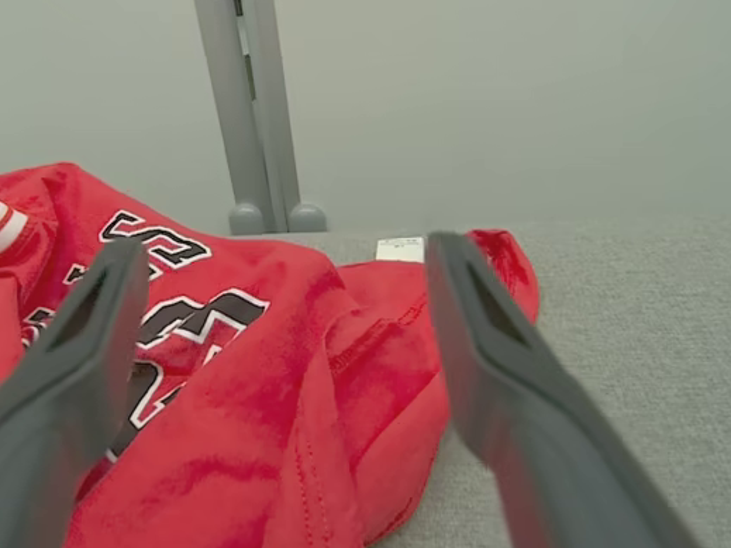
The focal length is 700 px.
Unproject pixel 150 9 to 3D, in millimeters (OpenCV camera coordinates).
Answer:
(-210, -260, 641)

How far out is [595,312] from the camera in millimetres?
340

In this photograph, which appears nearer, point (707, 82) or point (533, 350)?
point (533, 350)

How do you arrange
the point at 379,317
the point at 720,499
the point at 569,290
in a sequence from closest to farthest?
1. the point at 720,499
2. the point at 379,317
3. the point at 569,290

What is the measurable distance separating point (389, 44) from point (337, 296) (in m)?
0.412

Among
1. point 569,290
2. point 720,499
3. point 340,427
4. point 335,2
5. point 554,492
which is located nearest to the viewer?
point 554,492

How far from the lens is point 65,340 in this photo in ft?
0.276

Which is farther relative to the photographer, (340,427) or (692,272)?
(692,272)

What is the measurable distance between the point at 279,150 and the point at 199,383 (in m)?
0.486

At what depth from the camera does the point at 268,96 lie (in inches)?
26.66

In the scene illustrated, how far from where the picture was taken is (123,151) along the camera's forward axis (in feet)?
2.379

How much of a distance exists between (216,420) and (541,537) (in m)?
0.184

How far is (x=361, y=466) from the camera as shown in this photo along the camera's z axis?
0.749 ft

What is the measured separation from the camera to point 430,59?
25.49 inches

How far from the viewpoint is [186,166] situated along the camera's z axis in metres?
0.734

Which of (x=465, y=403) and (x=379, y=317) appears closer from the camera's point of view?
(x=465, y=403)

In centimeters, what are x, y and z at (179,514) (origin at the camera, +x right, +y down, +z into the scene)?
(-5.8, 7.5, 21.9)

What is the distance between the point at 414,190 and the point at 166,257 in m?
0.408

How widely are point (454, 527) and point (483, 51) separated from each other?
19.51 inches

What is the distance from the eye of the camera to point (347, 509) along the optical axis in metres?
0.210

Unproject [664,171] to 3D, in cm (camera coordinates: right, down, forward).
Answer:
(27.9, -9.9, 69.6)

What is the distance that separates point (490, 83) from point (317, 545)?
0.537 meters

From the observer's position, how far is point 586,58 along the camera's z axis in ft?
2.100
